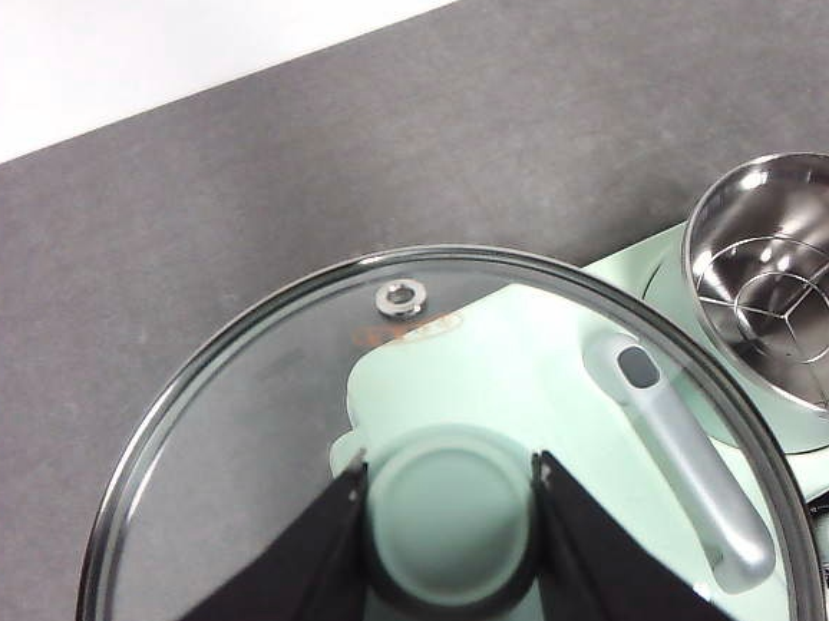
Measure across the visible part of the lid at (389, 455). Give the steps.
Actual size: about 15.0 cm
Opposite edges: (122, 458), (778, 451)
Size in the image = sqrt((778 - 122)^2 + (458 - 451)^2) = 656 px
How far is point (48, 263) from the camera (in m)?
0.497
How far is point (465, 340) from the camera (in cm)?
37.8
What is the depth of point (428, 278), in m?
0.172
